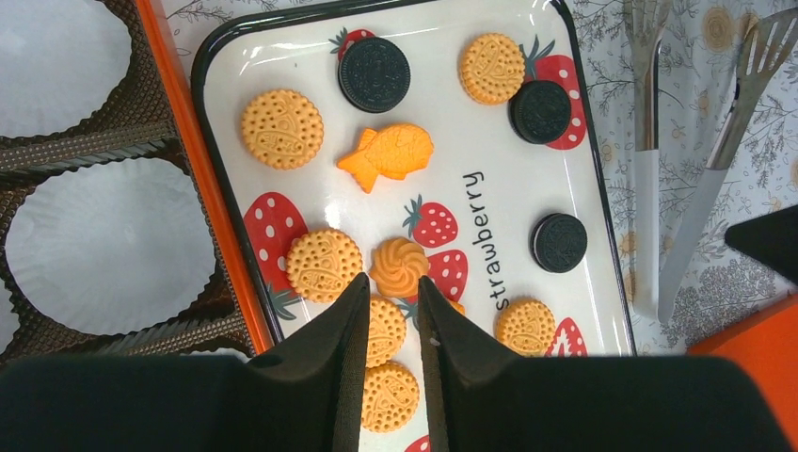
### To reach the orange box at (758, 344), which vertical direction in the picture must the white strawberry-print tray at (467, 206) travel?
Down.

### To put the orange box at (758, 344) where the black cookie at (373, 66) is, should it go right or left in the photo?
Left.

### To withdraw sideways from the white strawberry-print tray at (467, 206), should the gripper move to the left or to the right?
Left.

